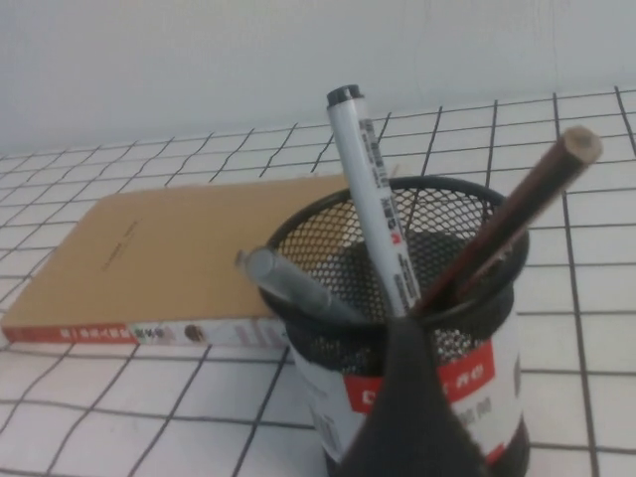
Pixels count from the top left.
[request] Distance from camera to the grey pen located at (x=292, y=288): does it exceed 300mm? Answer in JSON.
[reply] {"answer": false}
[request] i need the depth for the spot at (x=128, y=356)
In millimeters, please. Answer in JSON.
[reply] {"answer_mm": 354}
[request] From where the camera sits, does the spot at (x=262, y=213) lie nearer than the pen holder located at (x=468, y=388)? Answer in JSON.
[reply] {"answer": false}
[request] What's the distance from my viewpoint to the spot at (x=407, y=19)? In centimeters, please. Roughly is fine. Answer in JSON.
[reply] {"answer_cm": 53}
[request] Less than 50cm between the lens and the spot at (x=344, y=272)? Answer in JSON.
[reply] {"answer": true}
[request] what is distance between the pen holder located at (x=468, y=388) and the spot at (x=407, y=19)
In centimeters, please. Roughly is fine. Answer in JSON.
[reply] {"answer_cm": 42}
